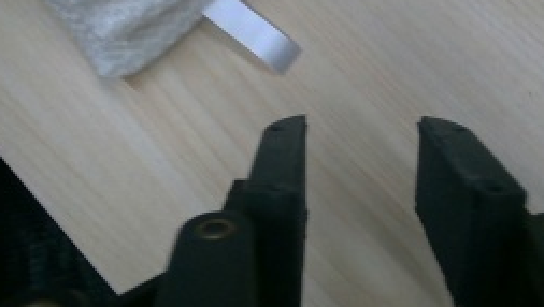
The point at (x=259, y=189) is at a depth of 75 mm.
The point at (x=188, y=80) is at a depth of 150 mm.
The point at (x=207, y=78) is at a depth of 149 mm.
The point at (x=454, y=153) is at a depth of 80 mm.
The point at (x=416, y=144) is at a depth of 136 mm.
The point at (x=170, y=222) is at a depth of 150 mm.
